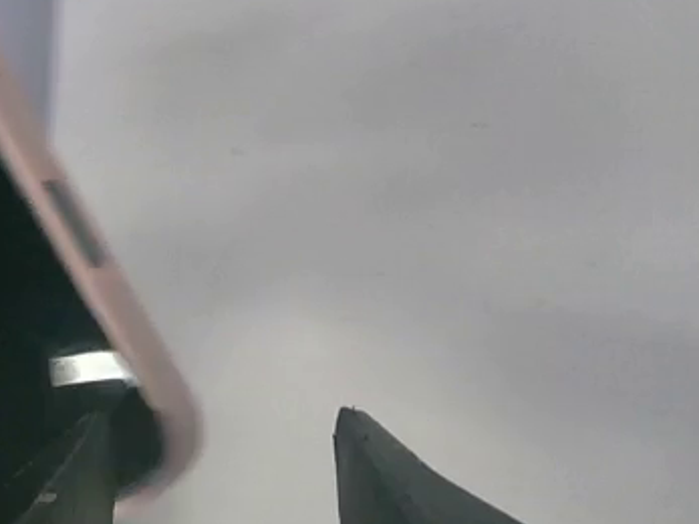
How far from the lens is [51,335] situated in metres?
0.14

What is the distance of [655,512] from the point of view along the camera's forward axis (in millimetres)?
262

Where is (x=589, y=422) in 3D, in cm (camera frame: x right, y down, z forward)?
(8.2, 5.6, 28.0)

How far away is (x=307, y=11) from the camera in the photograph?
400 millimetres

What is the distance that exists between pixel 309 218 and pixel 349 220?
0.095ft

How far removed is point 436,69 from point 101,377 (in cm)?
23.5

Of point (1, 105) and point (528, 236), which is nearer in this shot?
point (1, 105)

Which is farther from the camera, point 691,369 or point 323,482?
point 323,482

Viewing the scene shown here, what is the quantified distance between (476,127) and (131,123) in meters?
0.29

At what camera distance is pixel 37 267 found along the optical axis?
14.2cm

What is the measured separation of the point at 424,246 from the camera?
1.112 feet

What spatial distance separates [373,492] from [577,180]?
8.09 inches

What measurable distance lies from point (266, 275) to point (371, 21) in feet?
0.44

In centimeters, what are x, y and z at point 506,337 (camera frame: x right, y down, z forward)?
(5.8, 2.9, 30.7)

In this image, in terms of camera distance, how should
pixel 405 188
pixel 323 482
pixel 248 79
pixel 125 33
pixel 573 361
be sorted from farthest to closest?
pixel 125 33 > pixel 248 79 > pixel 323 482 > pixel 405 188 > pixel 573 361

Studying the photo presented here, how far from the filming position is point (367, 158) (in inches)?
14.38

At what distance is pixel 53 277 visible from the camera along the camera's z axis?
0.14 metres

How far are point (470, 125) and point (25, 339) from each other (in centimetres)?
22.0

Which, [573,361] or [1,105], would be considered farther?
[573,361]

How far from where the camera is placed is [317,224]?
389 millimetres

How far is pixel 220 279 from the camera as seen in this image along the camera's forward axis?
1.474 feet

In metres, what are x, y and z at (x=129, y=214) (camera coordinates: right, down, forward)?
(-0.152, -0.033, 0.535)

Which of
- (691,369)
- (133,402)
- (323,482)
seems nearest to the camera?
(133,402)
